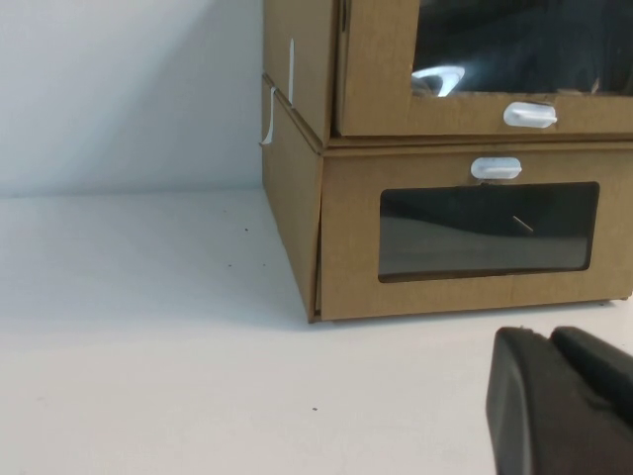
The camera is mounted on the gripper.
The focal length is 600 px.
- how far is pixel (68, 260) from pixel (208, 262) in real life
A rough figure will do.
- approximately 132 mm
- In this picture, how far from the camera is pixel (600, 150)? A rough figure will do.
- approximately 464 mm
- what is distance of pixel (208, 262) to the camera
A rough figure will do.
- approximately 584 mm
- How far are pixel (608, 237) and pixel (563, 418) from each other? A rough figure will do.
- approximately 465 mm
